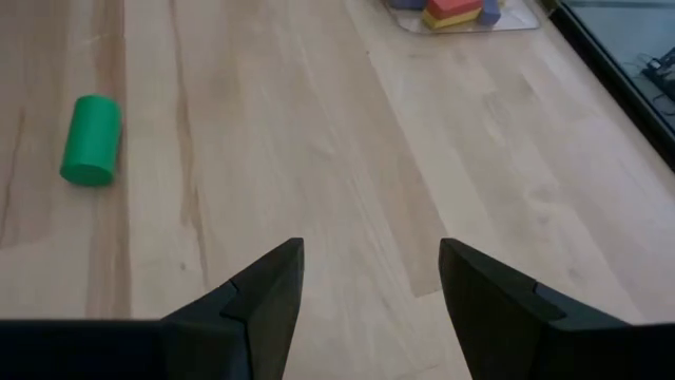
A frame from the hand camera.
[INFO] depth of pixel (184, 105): 11.7 in
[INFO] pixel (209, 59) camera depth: 12.9 in
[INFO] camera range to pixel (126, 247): 9.1 in
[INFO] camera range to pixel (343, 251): 10.3 in
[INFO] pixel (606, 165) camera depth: 14.3 in
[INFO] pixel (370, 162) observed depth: 12.1 in
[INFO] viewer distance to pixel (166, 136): 11.0 in
